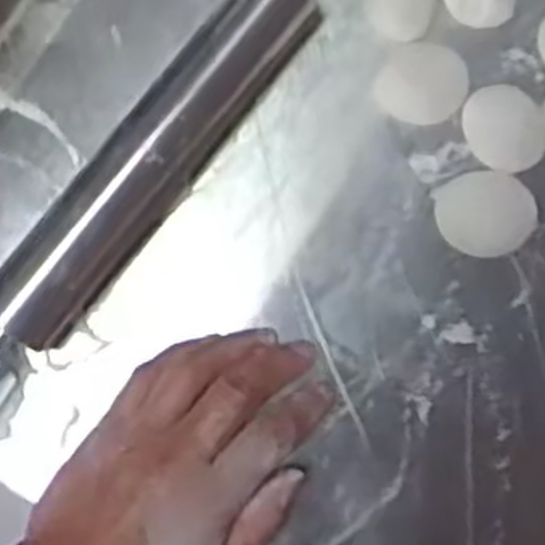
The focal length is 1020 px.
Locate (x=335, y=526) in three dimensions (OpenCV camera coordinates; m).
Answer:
(0.027, 0.111, 0.458)

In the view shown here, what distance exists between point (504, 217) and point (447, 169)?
0.108 feet

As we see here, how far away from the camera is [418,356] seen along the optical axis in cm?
46.2

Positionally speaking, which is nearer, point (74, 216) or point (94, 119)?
point (74, 216)

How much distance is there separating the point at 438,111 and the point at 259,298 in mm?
118

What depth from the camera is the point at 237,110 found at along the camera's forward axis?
1.542 ft

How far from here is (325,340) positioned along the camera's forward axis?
0.467 m

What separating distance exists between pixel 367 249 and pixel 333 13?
0.379ft

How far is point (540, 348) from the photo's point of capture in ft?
1.511

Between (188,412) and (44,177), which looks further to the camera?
(44,177)

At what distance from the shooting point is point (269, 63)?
466 millimetres

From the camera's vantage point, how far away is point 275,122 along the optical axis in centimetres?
47.5

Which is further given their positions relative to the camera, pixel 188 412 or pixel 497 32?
pixel 497 32

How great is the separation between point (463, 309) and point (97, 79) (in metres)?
0.200

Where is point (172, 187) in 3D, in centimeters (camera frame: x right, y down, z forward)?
(-4.5, -3.8, 45.8)

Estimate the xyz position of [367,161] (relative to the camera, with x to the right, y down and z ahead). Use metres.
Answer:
(0.043, -0.051, 0.470)

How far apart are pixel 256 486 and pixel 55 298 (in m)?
0.114

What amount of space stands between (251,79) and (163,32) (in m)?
0.054

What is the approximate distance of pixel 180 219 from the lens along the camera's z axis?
1.552 ft

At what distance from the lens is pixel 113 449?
42.2 centimetres

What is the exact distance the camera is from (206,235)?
0.472 m
